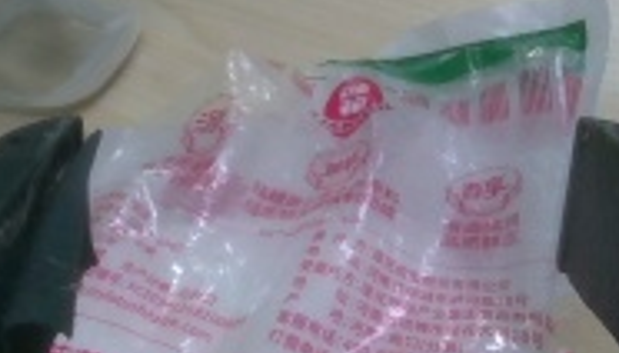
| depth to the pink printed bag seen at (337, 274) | 0.15 m |
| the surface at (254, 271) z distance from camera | 0.16 m |
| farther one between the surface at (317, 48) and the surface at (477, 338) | The surface at (317, 48) |
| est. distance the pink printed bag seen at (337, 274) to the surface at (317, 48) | 0.16 m |
